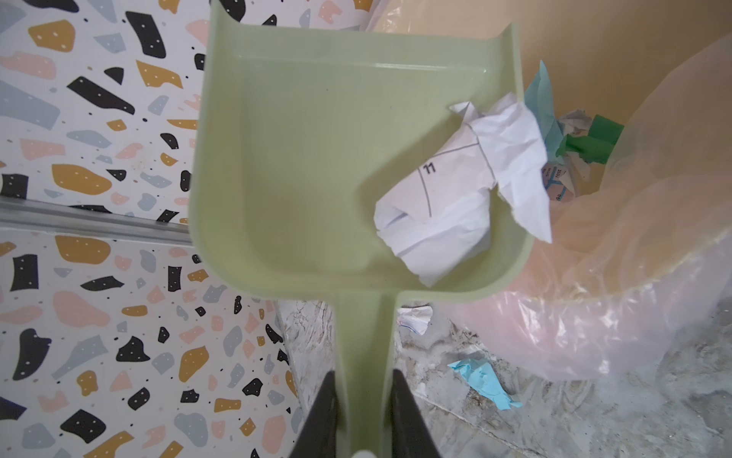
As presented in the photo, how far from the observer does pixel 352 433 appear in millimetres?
67

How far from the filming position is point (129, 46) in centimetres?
29.8

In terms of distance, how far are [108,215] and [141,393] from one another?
292 millimetres

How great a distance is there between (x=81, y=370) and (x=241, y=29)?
50.5 centimetres

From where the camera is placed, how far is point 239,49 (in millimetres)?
116

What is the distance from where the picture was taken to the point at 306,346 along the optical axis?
534 mm

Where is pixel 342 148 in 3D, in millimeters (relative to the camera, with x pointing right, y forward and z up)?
(-8, 115, 39)

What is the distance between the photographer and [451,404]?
37.1 centimetres

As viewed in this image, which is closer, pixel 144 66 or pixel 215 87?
pixel 215 87

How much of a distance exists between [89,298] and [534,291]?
0.595 metres

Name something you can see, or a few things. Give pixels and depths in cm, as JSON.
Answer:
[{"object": "white crumpled paper scrap", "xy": [456, 197], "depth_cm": 11.1}, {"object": "pale green dustpan", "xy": [317, 158], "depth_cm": 11.4}]

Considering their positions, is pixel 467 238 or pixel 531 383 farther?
pixel 531 383

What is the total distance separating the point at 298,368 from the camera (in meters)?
0.541

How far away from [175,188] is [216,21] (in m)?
0.465

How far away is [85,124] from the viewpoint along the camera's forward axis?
1.114 feet

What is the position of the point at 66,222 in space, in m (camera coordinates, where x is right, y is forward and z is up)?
(-0.472, 0.411, 0.031)

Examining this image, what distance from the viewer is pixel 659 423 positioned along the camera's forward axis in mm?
260

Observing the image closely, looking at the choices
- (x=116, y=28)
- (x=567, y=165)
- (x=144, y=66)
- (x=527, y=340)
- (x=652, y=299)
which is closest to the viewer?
(x=652, y=299)
